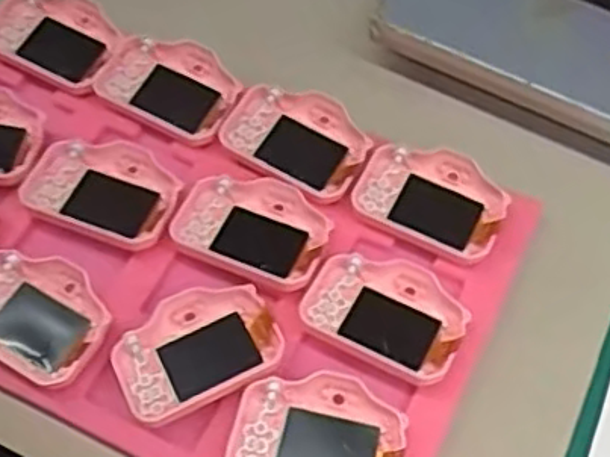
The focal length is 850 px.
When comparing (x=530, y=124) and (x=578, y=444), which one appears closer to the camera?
(x=578, y=444)

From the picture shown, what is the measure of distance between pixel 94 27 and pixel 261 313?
225mm

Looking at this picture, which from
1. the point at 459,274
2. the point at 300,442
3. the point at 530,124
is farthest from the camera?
the point at 530,124

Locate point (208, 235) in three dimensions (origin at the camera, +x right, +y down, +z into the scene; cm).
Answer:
(-5.5, 0.4, 48.4)

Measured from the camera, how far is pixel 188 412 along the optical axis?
43.1cm

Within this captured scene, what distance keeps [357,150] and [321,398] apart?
15.0 cm

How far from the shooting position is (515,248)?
0.470 meters

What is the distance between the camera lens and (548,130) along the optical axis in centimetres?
51.8

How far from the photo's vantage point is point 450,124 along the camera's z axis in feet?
1.793

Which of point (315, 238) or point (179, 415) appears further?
point (315, 238)

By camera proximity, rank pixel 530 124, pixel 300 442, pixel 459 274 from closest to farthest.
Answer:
pixel 300 442
pixel 459 274
pixel 530 124

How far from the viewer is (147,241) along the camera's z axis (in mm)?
478

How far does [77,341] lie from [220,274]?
0.085 meters

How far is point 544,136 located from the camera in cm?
52.2

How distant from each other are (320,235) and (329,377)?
8.5 cm

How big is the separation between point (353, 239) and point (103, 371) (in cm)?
15.3

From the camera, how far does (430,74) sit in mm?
533

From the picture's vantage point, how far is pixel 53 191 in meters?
0.502

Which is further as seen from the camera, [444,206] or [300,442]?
[444,206]

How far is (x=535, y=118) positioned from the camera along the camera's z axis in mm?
518

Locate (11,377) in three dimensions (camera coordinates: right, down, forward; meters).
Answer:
(-0.153, 0.078, 0.451)

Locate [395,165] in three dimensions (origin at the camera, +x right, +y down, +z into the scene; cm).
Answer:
(5.3, -3.7, 49.4)

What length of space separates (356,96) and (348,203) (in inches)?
4.38
